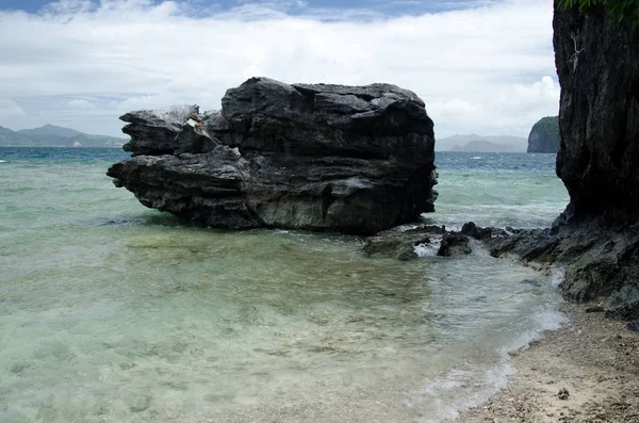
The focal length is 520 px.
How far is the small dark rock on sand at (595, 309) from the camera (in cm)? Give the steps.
Edges: (585, 310), (604, 309)
Physical size ≈ 35.1 cm
Size in the image = √((604 - 585)² + (310 - 309)²) = 19 px
Distance = focal length × physical size / size in the image = 520 × 35.1 / 19 = 960.6 cm
